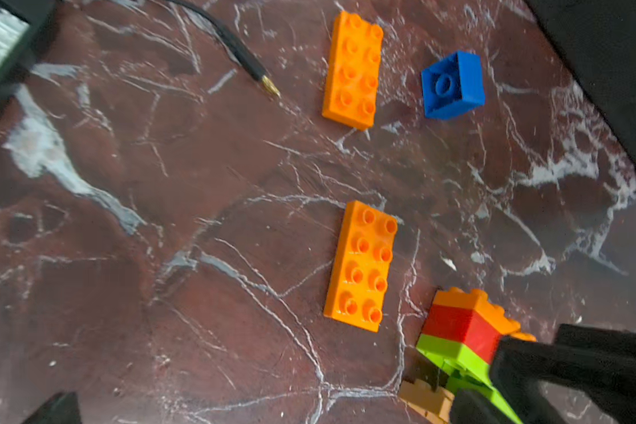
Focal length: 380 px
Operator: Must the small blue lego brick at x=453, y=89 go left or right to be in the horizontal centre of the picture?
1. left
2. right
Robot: 1.
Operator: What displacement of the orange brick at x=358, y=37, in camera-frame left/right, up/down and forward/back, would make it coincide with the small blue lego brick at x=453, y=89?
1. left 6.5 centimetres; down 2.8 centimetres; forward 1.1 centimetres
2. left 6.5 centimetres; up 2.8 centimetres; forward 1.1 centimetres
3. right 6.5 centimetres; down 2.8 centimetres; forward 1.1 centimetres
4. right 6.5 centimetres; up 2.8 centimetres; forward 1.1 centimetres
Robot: 3.
